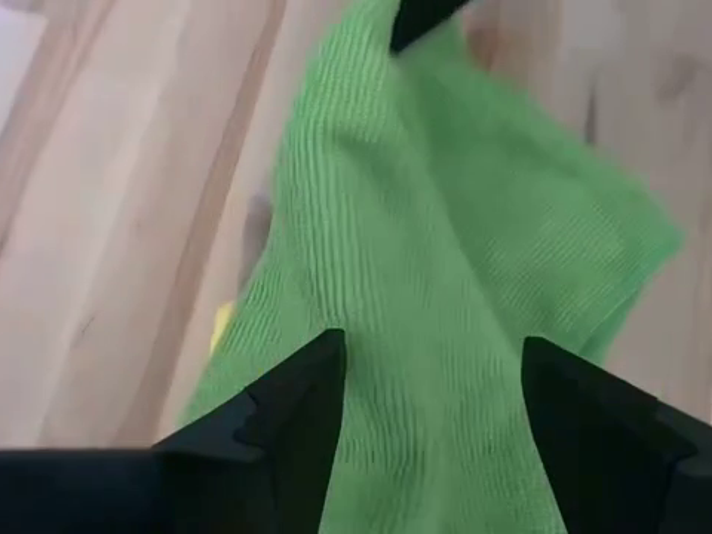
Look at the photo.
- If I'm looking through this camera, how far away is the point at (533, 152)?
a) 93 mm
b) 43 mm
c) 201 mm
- c) 201 mm
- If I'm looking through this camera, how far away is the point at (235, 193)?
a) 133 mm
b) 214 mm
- b) 214 mm
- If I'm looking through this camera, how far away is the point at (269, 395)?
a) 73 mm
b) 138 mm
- a) 73 mm
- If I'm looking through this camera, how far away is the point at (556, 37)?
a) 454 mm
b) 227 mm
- b) 227 mm
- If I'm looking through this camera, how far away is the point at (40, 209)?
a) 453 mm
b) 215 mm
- b) 215 mm
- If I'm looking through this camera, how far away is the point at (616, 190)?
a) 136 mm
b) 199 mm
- b) 199 mm
